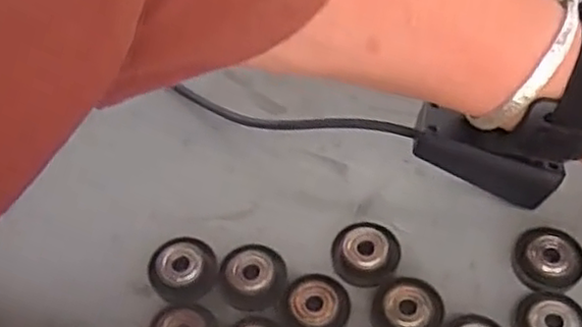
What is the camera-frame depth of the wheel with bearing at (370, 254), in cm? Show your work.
Opposite edges: (331, 254), (400, 254)
Physical size across the view ≈ 3.3 cm
Size in the image = 400 - 331 = 69 px
Focal length ≈ 690 px
Distance from the camera = focal length * physical size / size in the image = 690 * 3.3 / 69 = 33.0 cm
